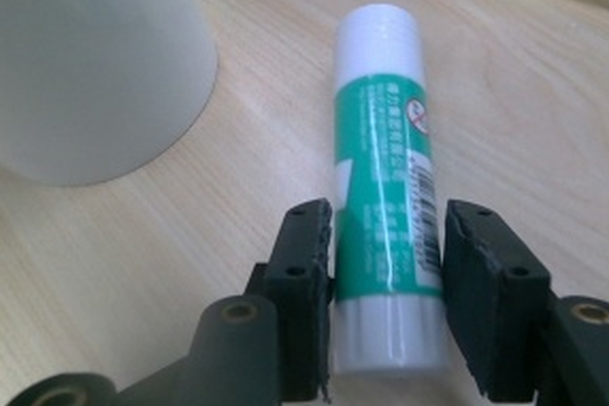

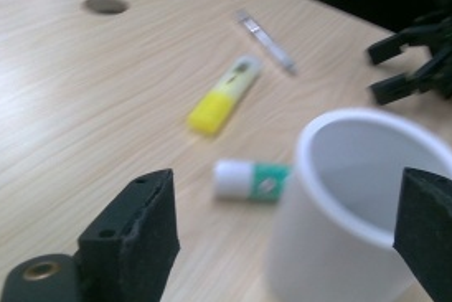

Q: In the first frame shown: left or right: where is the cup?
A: Left.
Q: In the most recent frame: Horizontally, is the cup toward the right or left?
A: Right.
